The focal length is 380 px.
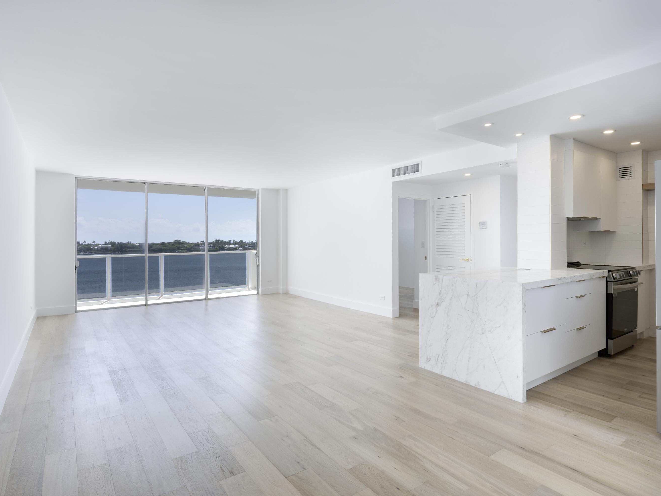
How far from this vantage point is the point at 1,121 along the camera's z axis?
3.22 metres

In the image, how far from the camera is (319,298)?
8.46 metres

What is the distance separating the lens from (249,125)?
4269 mm

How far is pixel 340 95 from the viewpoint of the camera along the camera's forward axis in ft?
11.2

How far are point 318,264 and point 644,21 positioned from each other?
6.83 metres

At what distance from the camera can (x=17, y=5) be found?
2.09 meters

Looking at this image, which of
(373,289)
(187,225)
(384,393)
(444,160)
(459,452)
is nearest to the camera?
(459,452)

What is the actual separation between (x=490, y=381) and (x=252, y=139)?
12.5 feet

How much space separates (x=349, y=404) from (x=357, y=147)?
11.4 ft

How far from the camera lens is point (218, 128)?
4355 mm

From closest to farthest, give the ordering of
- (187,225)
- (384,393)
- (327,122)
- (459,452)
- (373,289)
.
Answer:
(459,452) → (384,393) → (327,122) → (373,289) → (187,225)

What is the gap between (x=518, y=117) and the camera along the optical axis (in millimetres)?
3624

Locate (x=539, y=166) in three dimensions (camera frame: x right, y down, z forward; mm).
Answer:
(2385, -925, 4340)

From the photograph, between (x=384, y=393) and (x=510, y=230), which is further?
(x=510, y=230)

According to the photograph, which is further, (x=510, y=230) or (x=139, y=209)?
(x=139, y=209)

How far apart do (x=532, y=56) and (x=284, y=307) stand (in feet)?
19.7

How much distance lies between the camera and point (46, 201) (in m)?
6.91

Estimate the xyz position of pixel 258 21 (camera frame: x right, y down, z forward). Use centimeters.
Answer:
(-43, -134, 225)

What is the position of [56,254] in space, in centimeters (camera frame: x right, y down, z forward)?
(-501, 12, 697)

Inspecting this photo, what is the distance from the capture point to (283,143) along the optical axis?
200 inches

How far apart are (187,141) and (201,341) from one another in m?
2.62

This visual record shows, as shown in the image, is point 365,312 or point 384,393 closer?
point 384,393

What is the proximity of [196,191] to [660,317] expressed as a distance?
8143mm
